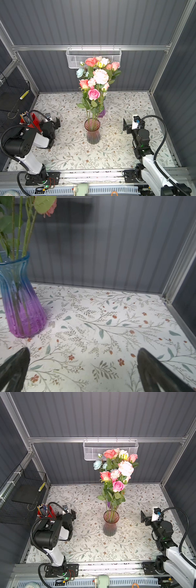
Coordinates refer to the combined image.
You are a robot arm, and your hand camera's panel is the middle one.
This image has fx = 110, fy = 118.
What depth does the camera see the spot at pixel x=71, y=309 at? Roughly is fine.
425 mm

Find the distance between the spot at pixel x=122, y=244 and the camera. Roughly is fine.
491 mm

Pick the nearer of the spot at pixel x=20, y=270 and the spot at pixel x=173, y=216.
the spot at pixel x=20, y=270

